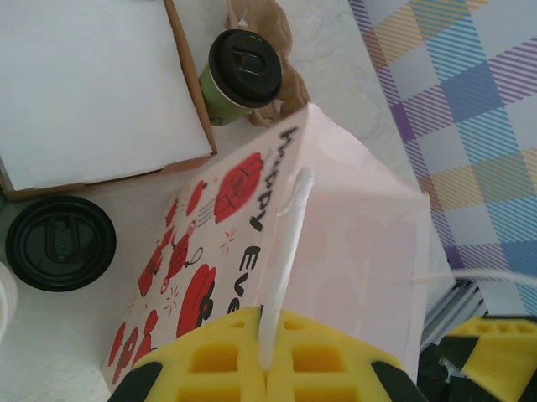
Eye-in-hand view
- The loose black lid never gets reached by a sideways scan starting at the image centre if the scan goes which way, left or right?
(A) left (B) right
- (B) right
- A person stands opposite the camera, facing it. Is 'reach right from the loose black lid' the right advice for getting the takeout coffee?
(A) yes (B) no
- (B) no
- Sweeping upward from the bottom border of the picture, would the takeout coffee be reached after the loose black lid?
(A) no (B) yes
- (B) yes
